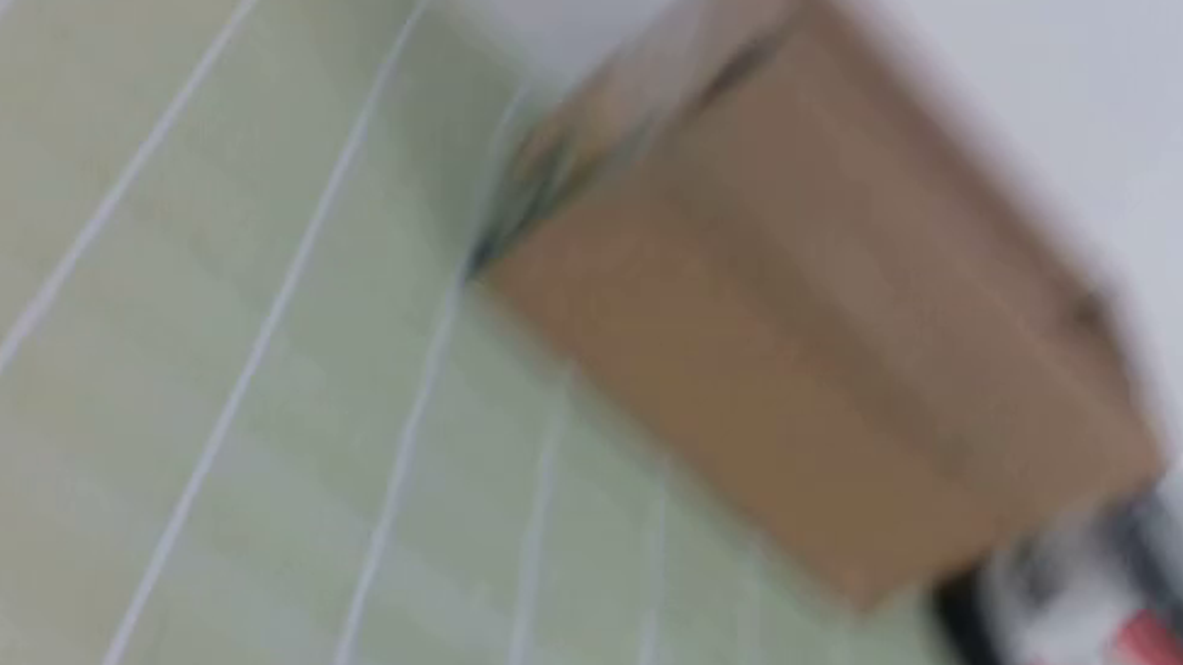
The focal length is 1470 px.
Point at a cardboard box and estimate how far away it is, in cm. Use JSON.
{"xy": [763, 247], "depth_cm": 44.8}
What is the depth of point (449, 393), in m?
0.434
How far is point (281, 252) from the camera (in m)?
0.409
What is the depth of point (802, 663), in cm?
50.7
